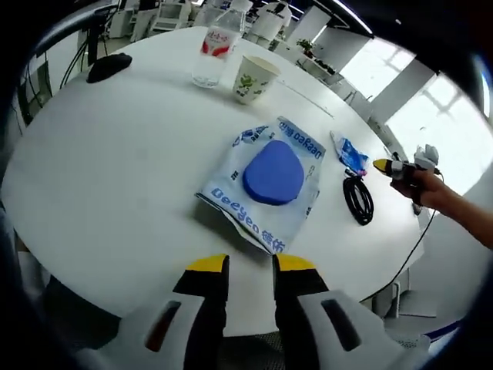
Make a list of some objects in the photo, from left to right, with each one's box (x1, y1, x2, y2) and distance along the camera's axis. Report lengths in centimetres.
- white plastic bag: [196, 117, 325, 254], 16.0 cm
- paper cup: [233, 56, 280, 104], 21.3 cm
- blue rounded object: [243, 140, 304, 206], 19.9 cm
- blue plastic packet: [330, 131, 368, 176], 37.8 cm
- black coiled cable: [343, 170, 374, 226], 30.7 cm

